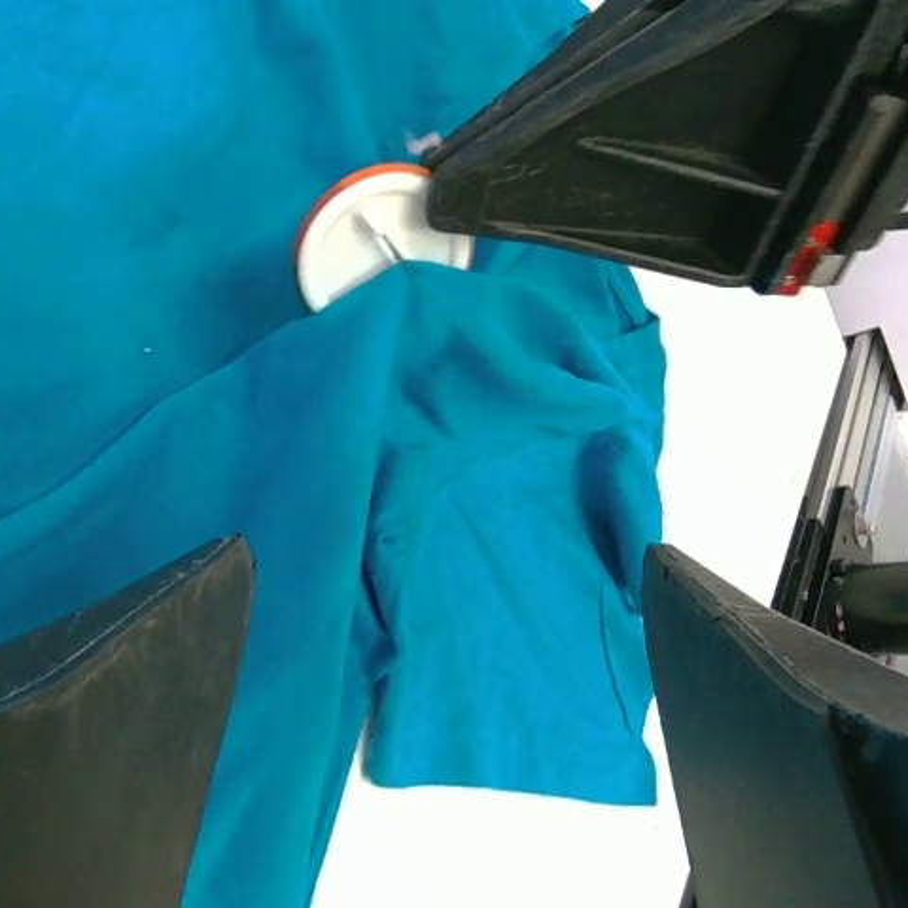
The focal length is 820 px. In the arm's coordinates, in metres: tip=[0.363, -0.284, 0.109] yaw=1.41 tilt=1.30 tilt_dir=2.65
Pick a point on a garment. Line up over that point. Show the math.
Garment: pixel (23, 388)
Spot straight below the gripper: (179, 591)
Error right in the picture ≈ -0.045 m
Error up in the picture ≈ 0.043 m
Picture right, in the arm's axes = (cos(yaw), sin(yaw)) = (cos(1.41), sin(1.41)) = (0.160, 0.987)
Picture up, in the arm's axes = (-sin(yaw), cos(yaw)) = (-0.987, 0.160)
Move = error right · picture right + error up · picture up = -0.045 · (0.160, 0.987) + 0.043 · (-0.987, 0.160) = (-0.050, -0.038) m
Target = tip + move = (0.363, -0.284) + (-0.050, -0.038) = (0.313, -0.322) m
Length of the move = √((-0.050)² + (-0.038)²) = 0.063 m
Lined up before moving (within 0.02 m)? 0.063 ≥ 0.02, so no
